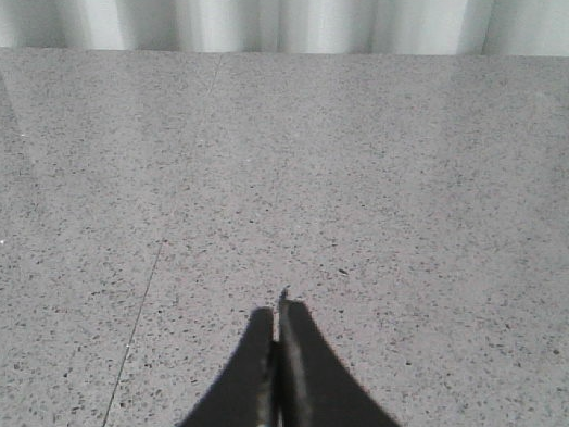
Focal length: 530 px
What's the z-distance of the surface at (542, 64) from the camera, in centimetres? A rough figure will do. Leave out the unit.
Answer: 60
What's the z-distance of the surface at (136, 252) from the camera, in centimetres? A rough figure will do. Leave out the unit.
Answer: 36
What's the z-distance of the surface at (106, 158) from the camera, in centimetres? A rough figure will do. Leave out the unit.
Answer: 45
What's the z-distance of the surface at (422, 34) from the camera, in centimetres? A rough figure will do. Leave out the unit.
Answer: 62
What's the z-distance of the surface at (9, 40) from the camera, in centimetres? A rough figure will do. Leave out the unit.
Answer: 63
